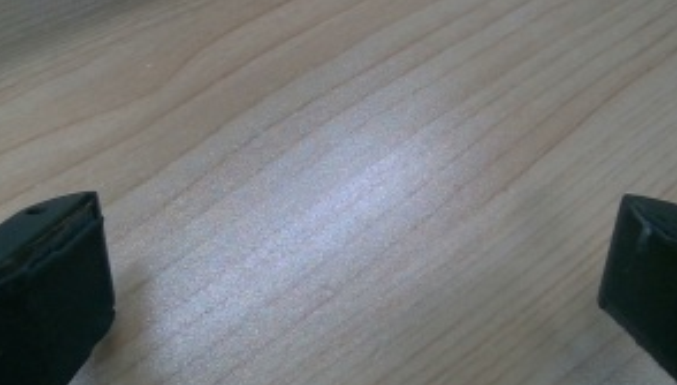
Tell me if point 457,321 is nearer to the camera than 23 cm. yes
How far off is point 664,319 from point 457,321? around 3.9 cm
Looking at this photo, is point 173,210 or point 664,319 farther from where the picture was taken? point 173,210
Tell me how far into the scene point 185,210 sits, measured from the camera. around 10.9 cm
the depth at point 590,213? around 12.1 cm
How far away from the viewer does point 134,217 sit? around 10.7 cm
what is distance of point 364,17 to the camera around 14.2 cm
